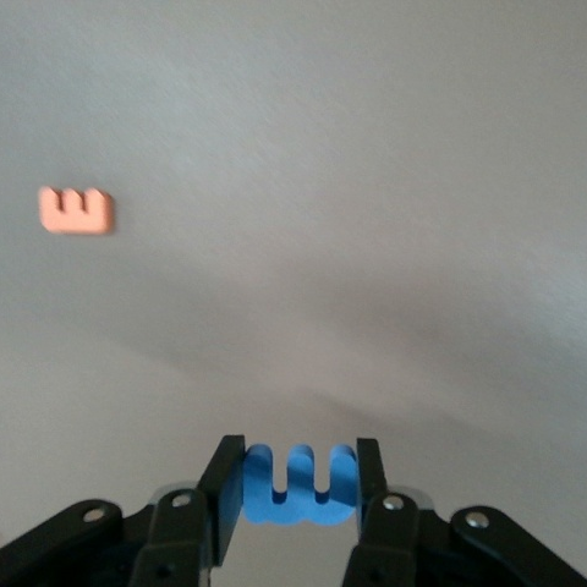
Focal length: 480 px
The orange letter at x=76, y=212: how wide? [mm] Answer in JSON.
Answer:
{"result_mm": 21}
hey which is further back, the blue letter at x=299, y=486 or the orange letter at x=76, y=212
Answer in JSON.
Answer:
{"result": "orange letter"}
The length of the orange letter at x=76, y=212 is what? [mm] Answer in JSON.
Answer:
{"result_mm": 36}
